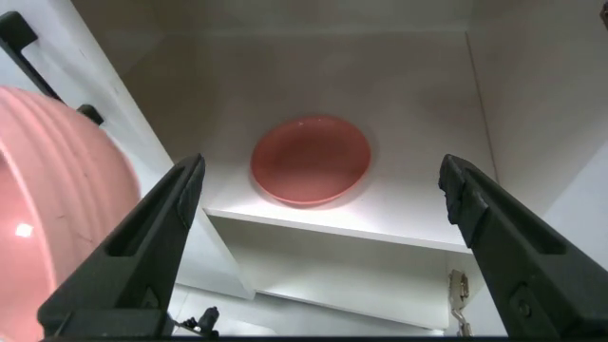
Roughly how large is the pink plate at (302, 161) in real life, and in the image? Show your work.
Real span ≈ 15.7 cm
Endpoints: (254, 176), (368, 143)
Apparent span = sqrt((368 - 254)^2 + (176 - 143)^2) = 119 px
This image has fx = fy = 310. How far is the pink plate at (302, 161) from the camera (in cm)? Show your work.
Distance from the camera = focal length * real span / apparent span = 310 * 15.7 / 119 = 40.9 cm
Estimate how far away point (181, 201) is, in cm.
9.8
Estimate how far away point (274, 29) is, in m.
0.68
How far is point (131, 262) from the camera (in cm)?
7.3
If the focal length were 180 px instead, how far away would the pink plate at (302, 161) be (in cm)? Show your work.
Distance from the camera = focal length * real span / apparent span = 180 * 15.7 / 119 = 23.7 cm
